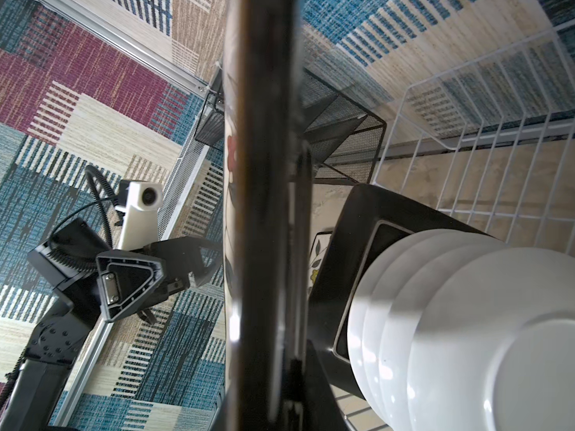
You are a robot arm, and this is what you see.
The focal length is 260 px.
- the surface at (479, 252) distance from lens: 0.224 m
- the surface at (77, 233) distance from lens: 0.316 m
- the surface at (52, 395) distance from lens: 0.327 m
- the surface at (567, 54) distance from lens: 0.286 m
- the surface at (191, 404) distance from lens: 0.820 m
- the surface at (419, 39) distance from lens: 0.343 m
